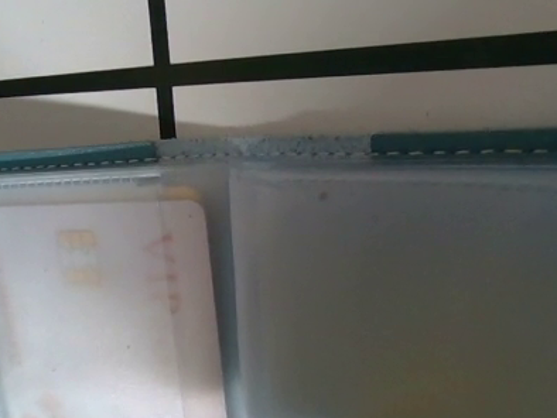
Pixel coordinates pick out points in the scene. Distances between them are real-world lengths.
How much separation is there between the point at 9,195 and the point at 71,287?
0.02m

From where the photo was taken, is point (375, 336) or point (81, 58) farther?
point (81, 58)

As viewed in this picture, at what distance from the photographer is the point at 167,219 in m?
0.10

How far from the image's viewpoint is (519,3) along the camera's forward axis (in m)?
0.08

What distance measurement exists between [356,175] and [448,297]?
22 mm

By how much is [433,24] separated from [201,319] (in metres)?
0.06

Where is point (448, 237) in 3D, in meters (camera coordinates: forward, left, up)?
(0.079, -0.023, -0.004)

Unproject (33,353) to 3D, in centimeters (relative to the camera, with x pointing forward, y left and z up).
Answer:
(11.5, 5.4, -3.2)

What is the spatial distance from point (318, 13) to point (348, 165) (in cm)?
2.4

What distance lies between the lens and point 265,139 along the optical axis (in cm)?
9.8

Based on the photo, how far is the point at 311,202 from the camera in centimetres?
8.5

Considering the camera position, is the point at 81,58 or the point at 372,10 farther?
the point at 81,58

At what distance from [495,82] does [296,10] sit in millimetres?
32

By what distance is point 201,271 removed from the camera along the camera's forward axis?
0.313ft

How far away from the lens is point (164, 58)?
0.10 metres

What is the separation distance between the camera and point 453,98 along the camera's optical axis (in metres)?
0.08

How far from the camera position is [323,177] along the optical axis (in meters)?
0.08

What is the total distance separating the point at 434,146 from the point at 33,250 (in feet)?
0.25

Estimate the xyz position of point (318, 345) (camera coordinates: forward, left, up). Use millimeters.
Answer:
(89, -6, -22)

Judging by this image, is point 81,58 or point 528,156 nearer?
point 528,156

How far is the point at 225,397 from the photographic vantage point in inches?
3.94
